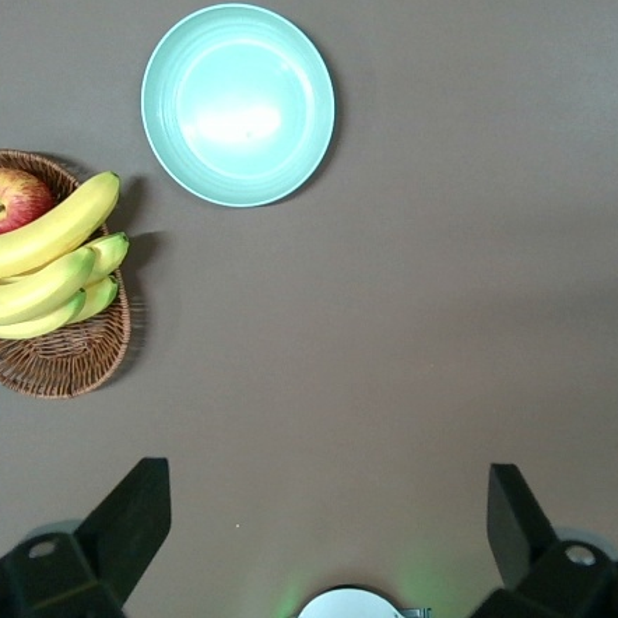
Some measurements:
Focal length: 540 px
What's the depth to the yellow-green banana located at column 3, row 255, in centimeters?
51.9 cm

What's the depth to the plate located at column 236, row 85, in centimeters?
56.1 cm

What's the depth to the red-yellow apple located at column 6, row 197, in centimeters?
52.8 cm

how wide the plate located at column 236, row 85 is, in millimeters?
196 mm

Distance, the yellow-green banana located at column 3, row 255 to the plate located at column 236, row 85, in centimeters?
28.4 cm

